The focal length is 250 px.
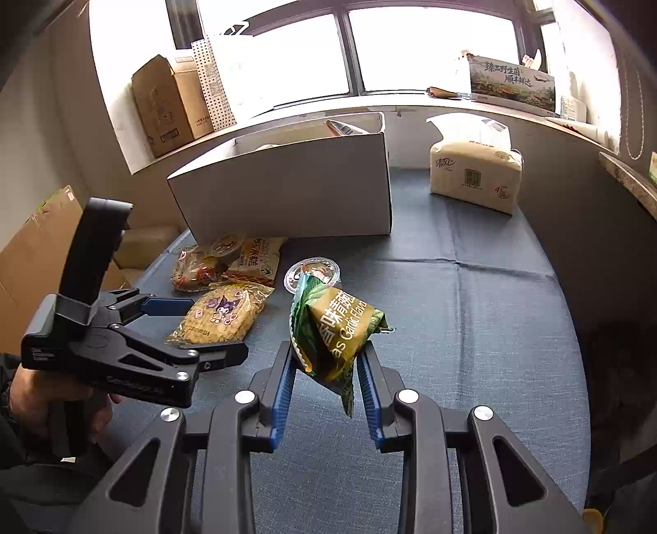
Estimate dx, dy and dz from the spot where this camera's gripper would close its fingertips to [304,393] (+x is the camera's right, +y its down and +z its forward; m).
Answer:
(-0.015, 0.041, 0.040)

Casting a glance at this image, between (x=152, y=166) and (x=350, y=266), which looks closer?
(x=350, y=266)

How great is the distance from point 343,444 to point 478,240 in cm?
25.3

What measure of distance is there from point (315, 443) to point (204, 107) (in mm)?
1007

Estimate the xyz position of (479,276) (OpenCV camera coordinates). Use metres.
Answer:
(0.151, -0.008, 0.212)

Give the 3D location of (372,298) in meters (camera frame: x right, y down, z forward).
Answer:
(0.043, 0.012, 0.222)

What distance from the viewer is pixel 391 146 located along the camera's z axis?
0.43 m

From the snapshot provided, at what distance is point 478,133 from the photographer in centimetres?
25.9

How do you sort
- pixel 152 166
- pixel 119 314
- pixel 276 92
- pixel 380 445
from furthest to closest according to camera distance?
pixel 276 92 > pixel 152 166 > pixel 119 314 > pixel 380 445

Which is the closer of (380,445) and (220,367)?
(380,445)

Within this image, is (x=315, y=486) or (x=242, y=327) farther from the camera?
(x=242, y=327)

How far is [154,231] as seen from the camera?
31.31 inches

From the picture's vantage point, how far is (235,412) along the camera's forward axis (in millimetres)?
67

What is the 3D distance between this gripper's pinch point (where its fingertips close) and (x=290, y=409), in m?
0.07

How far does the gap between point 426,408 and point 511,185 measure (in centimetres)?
32.7

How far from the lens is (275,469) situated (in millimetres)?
130

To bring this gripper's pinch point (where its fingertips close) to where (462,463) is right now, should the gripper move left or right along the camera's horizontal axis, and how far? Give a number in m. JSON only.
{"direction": "right", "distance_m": 0.042}

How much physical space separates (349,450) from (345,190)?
23.7cm

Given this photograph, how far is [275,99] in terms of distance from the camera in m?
0.90

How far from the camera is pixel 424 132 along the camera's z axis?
15.21 inches

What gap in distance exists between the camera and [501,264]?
216mm

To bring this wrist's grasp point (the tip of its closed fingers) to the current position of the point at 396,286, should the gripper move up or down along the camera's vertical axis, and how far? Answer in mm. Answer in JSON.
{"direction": "up", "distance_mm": 35}

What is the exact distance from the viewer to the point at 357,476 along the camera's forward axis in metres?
0.12

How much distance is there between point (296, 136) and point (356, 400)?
1.395ft

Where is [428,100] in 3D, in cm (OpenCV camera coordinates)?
(24.6, -43.1, 43.9)

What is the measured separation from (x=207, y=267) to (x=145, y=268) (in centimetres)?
86.4

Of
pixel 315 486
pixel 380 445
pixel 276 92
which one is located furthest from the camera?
pixel 276 92
